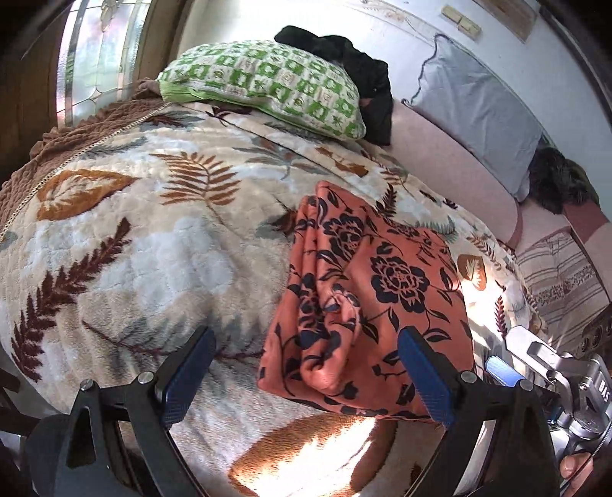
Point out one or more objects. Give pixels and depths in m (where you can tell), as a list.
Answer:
- black garment (344, 57)
- leaf-patterned blanket (134, 237): 0.183 m
- grey pillow (478, 107): 0.505 m

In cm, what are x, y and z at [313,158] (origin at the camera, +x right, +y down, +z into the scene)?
(1.6, -19.8, 41.7)

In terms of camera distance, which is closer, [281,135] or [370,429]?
[370,429]

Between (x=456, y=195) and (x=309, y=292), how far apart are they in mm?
674

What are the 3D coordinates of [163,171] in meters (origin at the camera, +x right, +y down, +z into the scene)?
(-0.194, -0.125, 0.261)

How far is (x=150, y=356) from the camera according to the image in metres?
0.135

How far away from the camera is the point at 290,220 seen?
0.290 metres

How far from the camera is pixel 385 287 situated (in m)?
0.210

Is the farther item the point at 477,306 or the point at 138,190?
the point at 477,306

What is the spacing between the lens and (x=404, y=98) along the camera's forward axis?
2.046 ft

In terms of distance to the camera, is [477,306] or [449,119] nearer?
[477,306]

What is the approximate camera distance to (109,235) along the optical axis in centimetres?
17.2

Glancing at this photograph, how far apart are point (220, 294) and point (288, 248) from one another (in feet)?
0.325

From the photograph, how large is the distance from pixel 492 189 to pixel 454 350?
739 mm

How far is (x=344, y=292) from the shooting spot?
0.175 metres

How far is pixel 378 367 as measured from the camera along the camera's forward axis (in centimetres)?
16.1

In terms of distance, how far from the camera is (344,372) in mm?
149

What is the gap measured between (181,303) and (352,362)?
0.138m
